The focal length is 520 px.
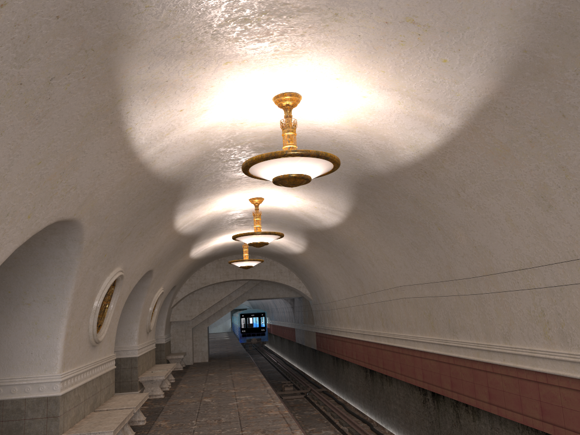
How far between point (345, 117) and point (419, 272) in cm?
392

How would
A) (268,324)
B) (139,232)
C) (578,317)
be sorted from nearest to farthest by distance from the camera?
(578,317) < (139,232) < (268,324)

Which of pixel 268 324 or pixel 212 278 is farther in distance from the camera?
pixel 268 324

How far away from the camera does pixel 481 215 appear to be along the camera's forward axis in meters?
6.18

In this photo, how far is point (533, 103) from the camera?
4238mm

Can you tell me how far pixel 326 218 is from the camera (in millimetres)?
10591

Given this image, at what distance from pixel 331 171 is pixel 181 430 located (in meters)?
5.50

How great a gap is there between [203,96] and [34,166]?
5.54 feet

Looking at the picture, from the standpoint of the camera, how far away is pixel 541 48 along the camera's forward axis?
3.71m

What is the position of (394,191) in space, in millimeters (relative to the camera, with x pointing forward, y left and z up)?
(7441, -1508, 378)

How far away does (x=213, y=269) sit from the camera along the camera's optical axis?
19.2 metres

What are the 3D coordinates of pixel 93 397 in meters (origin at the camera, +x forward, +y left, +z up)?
(7.89, 2.99, -2.74)

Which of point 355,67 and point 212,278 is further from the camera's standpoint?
point 212,278

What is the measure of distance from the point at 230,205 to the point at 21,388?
5071 mm

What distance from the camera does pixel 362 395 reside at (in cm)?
1405

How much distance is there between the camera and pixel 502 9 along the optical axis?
3.53 m

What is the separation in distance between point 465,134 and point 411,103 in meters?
0.63

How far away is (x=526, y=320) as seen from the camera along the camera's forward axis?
241 inches

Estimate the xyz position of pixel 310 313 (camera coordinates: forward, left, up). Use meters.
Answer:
(21.12, -0.85, -3.91)

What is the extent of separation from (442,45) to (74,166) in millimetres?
3204

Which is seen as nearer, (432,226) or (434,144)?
(434,144)

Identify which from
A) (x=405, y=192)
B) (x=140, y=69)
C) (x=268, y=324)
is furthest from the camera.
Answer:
(x=268, y=324)

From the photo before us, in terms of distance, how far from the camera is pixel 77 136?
13.4 ft
